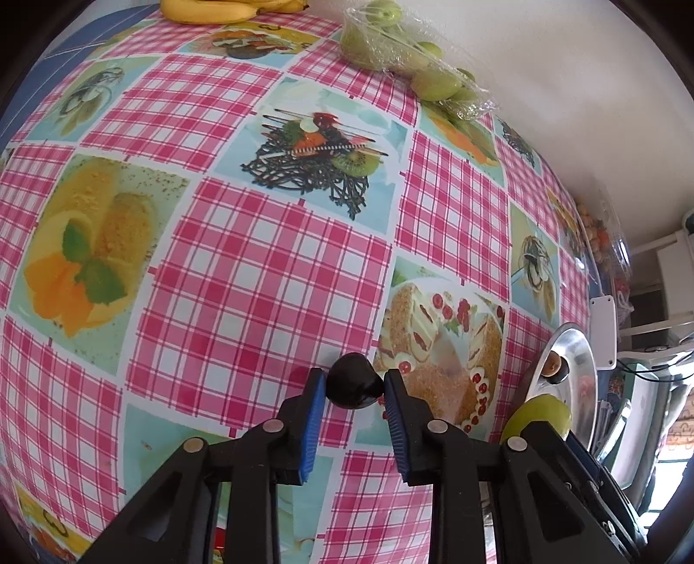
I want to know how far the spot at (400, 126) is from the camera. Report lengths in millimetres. 188
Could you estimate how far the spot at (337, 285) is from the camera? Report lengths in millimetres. 146
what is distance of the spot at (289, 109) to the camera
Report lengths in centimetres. 15
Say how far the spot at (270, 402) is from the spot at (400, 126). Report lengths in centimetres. 23
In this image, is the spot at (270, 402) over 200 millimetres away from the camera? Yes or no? no
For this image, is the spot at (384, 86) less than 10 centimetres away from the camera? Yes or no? no
